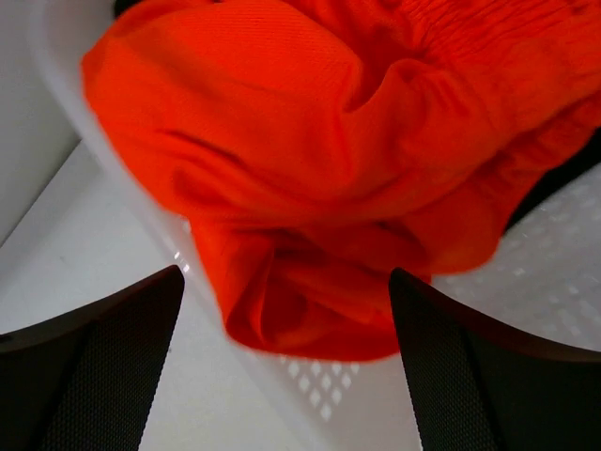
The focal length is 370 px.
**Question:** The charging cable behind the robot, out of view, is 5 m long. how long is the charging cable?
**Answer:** The charging cable is 5 m long.

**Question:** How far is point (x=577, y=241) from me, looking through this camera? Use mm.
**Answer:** 220

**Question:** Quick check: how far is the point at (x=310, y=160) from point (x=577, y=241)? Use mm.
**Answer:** 174

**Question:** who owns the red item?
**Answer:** Can't tell who owns it from the photo.

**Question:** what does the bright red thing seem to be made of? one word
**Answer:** fabric

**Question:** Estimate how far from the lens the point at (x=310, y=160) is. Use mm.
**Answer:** 176

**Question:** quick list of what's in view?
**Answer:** red cloth, white perforated basket, black gripper fingers, some black material

